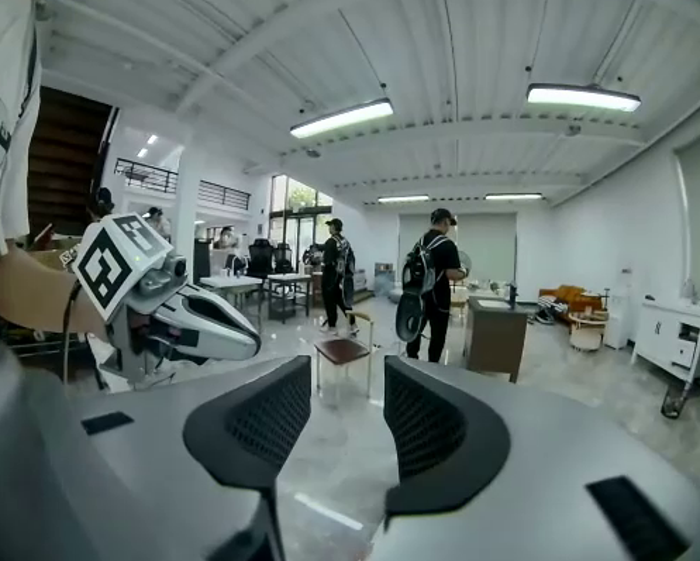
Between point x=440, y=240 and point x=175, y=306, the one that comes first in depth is point x=175, y=306.
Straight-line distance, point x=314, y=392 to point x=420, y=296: 4.1 feet.
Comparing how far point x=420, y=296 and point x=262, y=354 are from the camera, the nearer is point x=420, y=296.
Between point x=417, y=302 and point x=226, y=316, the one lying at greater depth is point x=417, y=302.
